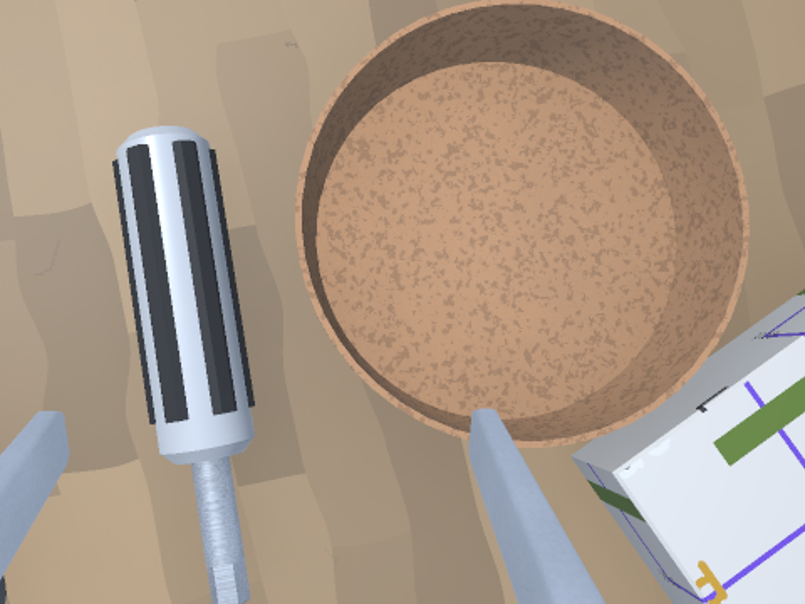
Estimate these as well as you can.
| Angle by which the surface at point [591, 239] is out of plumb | 90 deg |
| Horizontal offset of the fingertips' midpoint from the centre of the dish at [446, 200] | 7.1 cm |
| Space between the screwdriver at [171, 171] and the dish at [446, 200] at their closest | 1.8 cm |
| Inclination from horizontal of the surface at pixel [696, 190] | 83 deg |
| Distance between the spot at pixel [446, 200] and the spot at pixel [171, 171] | 6.9 cm |
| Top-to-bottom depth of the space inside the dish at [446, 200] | 2.5 cm |
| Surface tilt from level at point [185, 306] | 9 deg |
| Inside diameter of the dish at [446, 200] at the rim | 9.8 cm |
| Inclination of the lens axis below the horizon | 82 deg |
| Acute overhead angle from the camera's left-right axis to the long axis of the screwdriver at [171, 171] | 80 deg |
